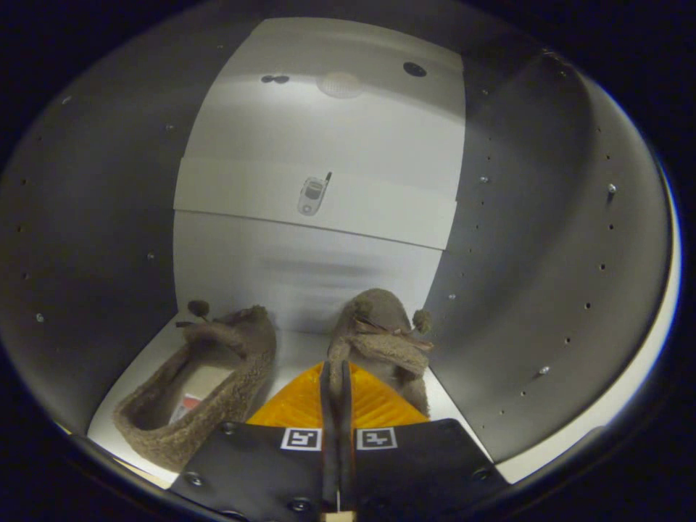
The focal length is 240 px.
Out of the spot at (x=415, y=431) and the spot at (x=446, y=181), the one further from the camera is the spot at (x=446, y=181).
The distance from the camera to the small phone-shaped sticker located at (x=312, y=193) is 0.245 m.
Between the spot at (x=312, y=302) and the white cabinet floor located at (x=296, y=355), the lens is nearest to the white cabinet floor located at (x=296, y=355).
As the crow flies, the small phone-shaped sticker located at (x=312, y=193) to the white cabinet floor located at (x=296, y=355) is 0.203 m.
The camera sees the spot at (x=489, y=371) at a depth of 0.162 m.
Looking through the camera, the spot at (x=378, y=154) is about 0.246 m away.
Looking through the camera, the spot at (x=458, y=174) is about 0.268 m away.
